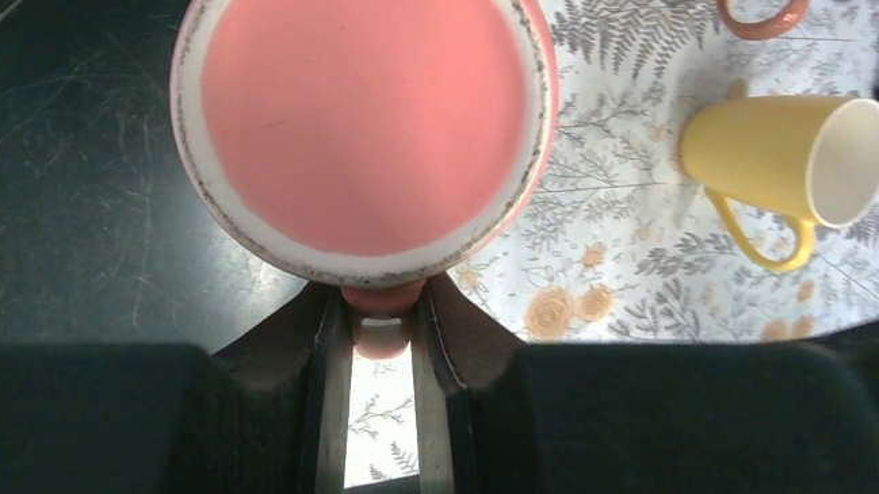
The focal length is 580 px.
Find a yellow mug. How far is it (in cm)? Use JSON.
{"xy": [784, 153], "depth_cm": 35.0}
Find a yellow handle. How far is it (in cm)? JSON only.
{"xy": [803, 228], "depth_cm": 36.5}
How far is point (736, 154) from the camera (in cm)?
38.4
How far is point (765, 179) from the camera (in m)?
0.36
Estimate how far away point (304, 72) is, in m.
0.09
